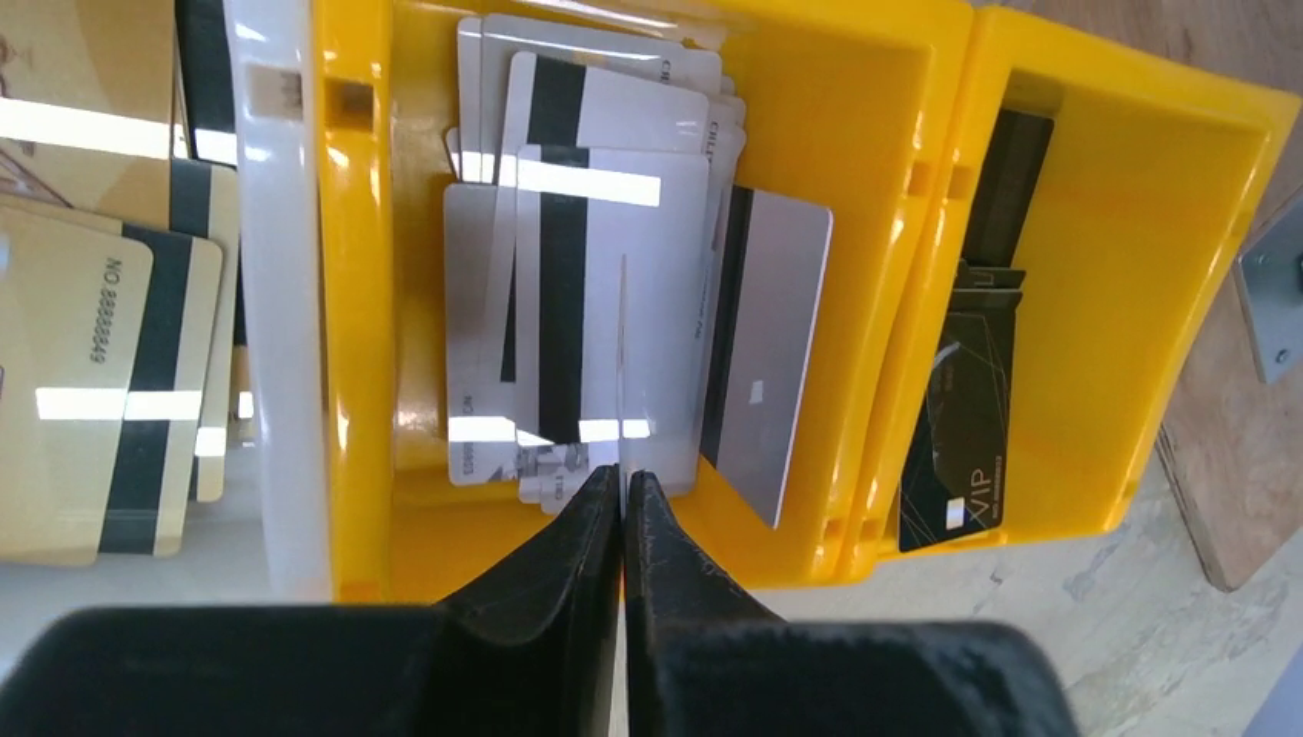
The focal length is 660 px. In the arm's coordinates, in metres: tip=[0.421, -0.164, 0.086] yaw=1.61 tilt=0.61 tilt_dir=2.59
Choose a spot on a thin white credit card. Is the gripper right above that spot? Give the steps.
Thin white credit card: pixel (621, 353)
Spot straight below the gripper: (567, 398)
Offset right in the image ≈ 0.017 m
Offset up in the image ≈ 0.011 m
Image right, in the arm's axes = (cos(yaw), sin(yaw)) = (cos(1.61), sin(1.61)) = (-0.039, 0.999)
Image up, in the arm's axes = (-sin(yaw), cos(yaw)) = (-0.999, -0.039)
Move = offset right × image right + offset up × image up = 0.017 × (-0.039, 0.999) + 0.011 × (-0.999, -0.039) = (-0.012, 0.017) m
Goal = tip + move = (0.421, -0.164) + (-0.012, 0.017) = (0.409, -0.147) m
Length of the move = √((-0.012)² + 0.017²) = 0.021 m
Lined up (within 0.02 m)? 0.021 ≥ 0.02, so no
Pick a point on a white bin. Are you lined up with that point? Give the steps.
White bin: pixel (277, 307)
Spot straight below the gripper: (567, 398)
Offset right in the image ≈ -0.060 m
Offset up in the image ≈ 0.047 m
Image right, in the arm's axes = (cos(yaw), sin(yaw)) = (cos(1.61), sin(1.61)) = (-0.039, 0.999)
Image up, in the arm's axes = (-sin(yaw), cos(yaw)) = (-0.999, -0.039)
Move = offset right × image right + offset up × image up = -0.060 × (-0.039, 0.999) + 0.047 × (-0.999, -0.039) = (-0.045, -0.062) m
Goal = tip + move = (0.421, -0.164) + (-0.045, -0.062) = (0.376, -0.226) m
Length of the move = √((-0.045)² + (-0.062)²) = 0.077 m
Lined up (within 0.02 m)? 0.077 ≥ 0.02, so no
